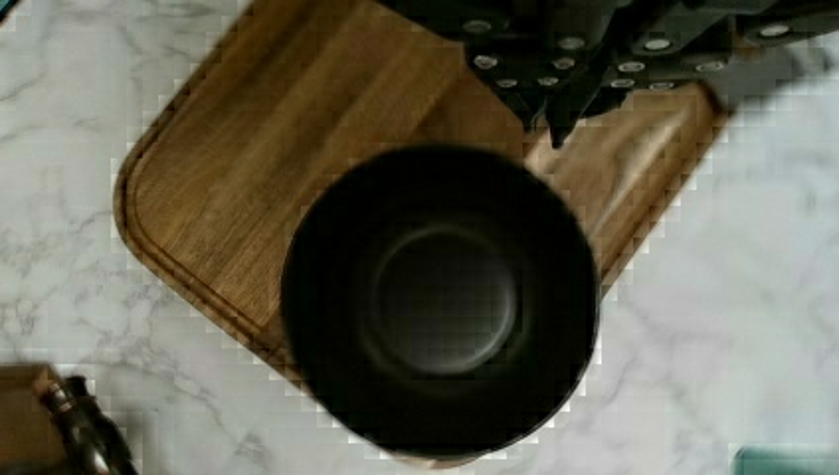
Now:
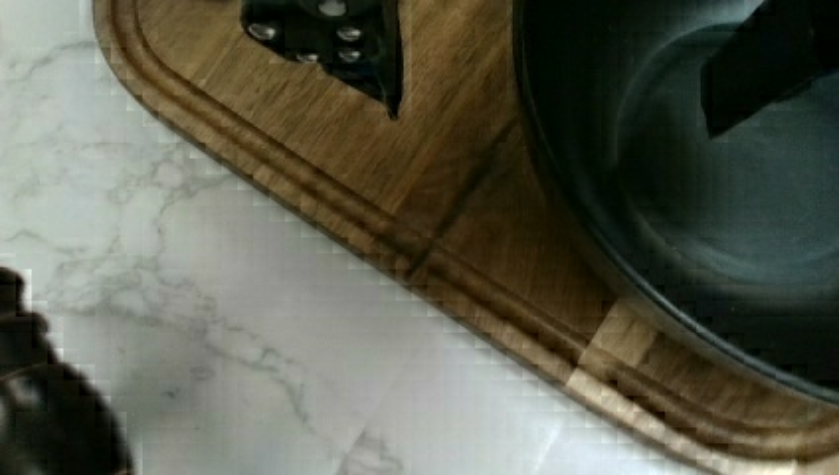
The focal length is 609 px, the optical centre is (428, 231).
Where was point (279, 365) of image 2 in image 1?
[208, 397]
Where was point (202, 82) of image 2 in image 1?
[169, 249]
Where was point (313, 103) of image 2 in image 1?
[226, 263]
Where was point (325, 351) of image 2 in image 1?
[231, 392]
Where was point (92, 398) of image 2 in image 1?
[113, 431]
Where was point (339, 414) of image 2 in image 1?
[236, 424]
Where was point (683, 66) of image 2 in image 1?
[414, 254]
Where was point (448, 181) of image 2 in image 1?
hidden
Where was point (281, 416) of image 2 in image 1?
[209, 423]
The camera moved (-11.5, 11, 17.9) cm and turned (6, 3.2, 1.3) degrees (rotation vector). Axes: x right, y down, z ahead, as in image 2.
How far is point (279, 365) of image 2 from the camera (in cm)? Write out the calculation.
Same point in image 1: (208, 397)
Lens distortion: small
With the camera's turn undone = (208, 397) rotated by (-6, -3.2, -1.3) degrees = (165, 478)
Parallax in x = 165 − 279 = -114 px
Pixels from centre = 165 − 428 = -263 px
Depth = (focal length × move right − pixels from centre × move ahead) / parallax = (609 × (-11.5) − (-263) × 17.9) / (-114) = (-7003.5 − (-4707.7)) / (-114) = -2295.8 / (-114) = 20.1 cm
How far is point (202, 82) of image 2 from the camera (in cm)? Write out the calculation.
Same point in image 1: (169, 249)
Lens distortion: small
With the camera's turn undone = (169, 249) rotated by (-6, -3.2, -1.3) degrees = (126, 321)
Parallax in y = 321 − 82 = 239 px
Pixels from centre = 321 − 231 = 90 px
Depth = (focal length × move down − pixels from centre × move ahead) / parallax = (609 × 11 − 90 × 17.9) / 239 = (6699 − 1611) / 239 = 5088 / 239 = 21.3 cm
